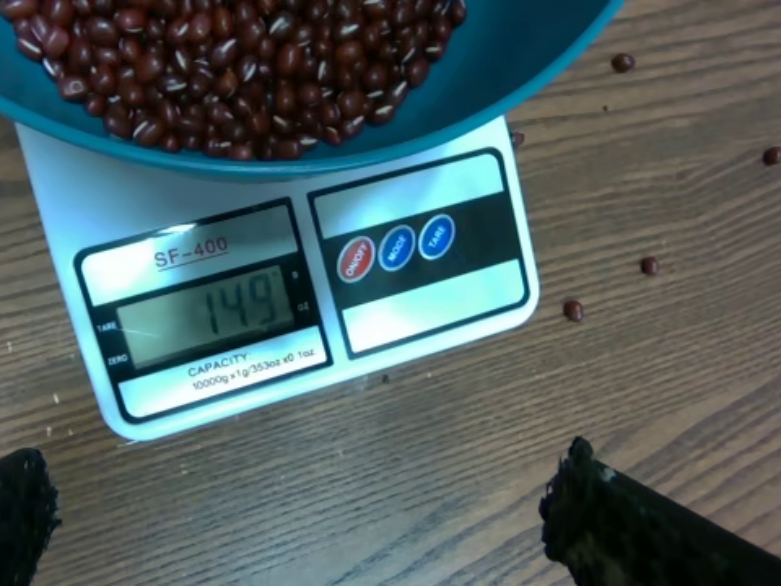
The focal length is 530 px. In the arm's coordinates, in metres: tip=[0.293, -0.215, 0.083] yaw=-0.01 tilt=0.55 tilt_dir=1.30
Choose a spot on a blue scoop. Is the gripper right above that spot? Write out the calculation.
Blue scoop: at (518, 39)
Going straight down, the gripper lands at: (270, 409)
Error right in the picture ≈ 0.049 m
Error up in the picture ≈ 0.094 m
Picture right, in the arm's axes = (cos(yaw), sin(yaw)) = (cos(-0.01), sin(-0.01)) = (1.000, -0.010)
Picture up, in the arm's axes = (-sin(yaw), cos(yaw)) = (0.010, 1.000)
Move = error right × picture right + error up × picture up = 0.049 × (1.000, -0.010) + 0.094 × (0.010, 1.000) = (0.050, 0.094) m
Goal = tip + move = (0.293, -0.215) + (0.050, 0.094) = (0.343, -0.121) m
Length of the move = √(0.050² + 0.094²) = 0.106 m
Lined up (within 0.02 m)? 0.106 ≥ 0.02, so no
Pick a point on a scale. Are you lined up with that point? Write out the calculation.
Scale: at (254, 292)
Going straight down, the gripper lands at: (270, 409)
Error right in the picture ≈ -0.007 m
Error up in the picture ≈ 0.040 m
Picture right, in the arm's axes = (cos(yaw), sin(yaw)) = (cos(-0.01), sin(-0.01)) = (1.000, -0.010)
Picture up, in the arm's axes = (-sin(yaw), cos(yaw)) = (0.010, 1.000)
Move = error right × picture right + error up × picture up = -0.007 × (1.000, -0.010) + 0.040 × (0.010, 1.000) = (-0.007, 0.040) m
Goal = tip + move = (0.293, -0.215) + (-0.007, 0.040) = (0.286, -0.175) m
Length of the move = √((-0.007)² + 0.040²) = 0.041 m
Lined up (within 0.02 m)? 0.041 ≥ 0.02, so no
